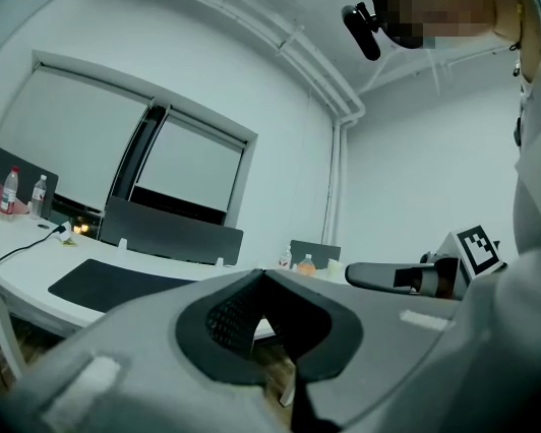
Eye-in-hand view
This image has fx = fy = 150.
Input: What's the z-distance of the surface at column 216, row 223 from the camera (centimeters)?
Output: 117.3 cm
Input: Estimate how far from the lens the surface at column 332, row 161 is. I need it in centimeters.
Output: 180.1 cm
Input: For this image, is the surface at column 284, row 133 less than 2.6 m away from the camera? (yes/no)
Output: Yes
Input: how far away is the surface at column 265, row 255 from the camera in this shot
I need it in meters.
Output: 1.216 m
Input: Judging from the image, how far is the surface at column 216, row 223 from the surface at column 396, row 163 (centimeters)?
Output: 201.6 cm
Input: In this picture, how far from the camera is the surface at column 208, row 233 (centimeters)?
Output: 84.9 cm
